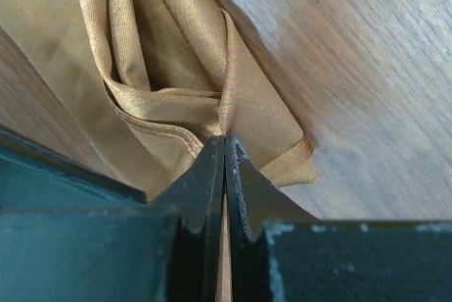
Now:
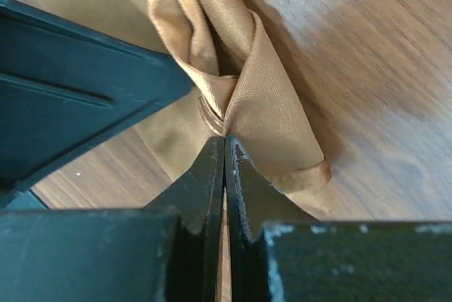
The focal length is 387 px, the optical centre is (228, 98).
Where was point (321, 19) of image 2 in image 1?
[286, 17]
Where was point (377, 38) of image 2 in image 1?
[332, 37]
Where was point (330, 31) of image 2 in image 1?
[293, 29]
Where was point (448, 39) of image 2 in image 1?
[389, 40]
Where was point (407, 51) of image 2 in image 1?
[356, 49]
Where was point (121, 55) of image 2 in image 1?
moved
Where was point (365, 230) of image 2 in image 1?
on the gripper
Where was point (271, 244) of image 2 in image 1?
on the gripper
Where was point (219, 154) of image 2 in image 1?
on the gripper
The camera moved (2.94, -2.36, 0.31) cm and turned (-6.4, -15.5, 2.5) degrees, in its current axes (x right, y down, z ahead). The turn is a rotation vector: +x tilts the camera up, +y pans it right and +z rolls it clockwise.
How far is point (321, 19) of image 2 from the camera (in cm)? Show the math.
Same point in image 1: (286, 17)
Lens distortion: small
Corrected for the turn = (286, 17) rotated by (6.4, 15.5, -2.5) degrees = (399, -44)
Disparity in x = 399 - 321 = 78 px
Pixels from centre = 399 - 228 = 171 px
Depth = (focal length * move right - pixels from centre * move ahead) / disparity = (387 * 2.94 - 171 * 0.31) / 78 = (1137.78 - 53.01) / 78 = 1084.77 / 78 = 13.9 cm
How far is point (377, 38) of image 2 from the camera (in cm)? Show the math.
Same point in image 1: (332, 37)
Lens distortion: small
Corrected for the turn = (332, 37) rotated by (6.4, 15.5, -2.5) degrees = (457, -27)
Disparity in x = 457 - 377 = 80 px
Pixels from centre = 457 - 228 = 229 px
Depth = (focal length * move right - pixels from centre * move ahead) / disparity = (387 * 2.94 - 229 * 0.31) / 80 = (1137.78 - 70.99) / 80 = 1066.79 / 80 = 13.3 cm
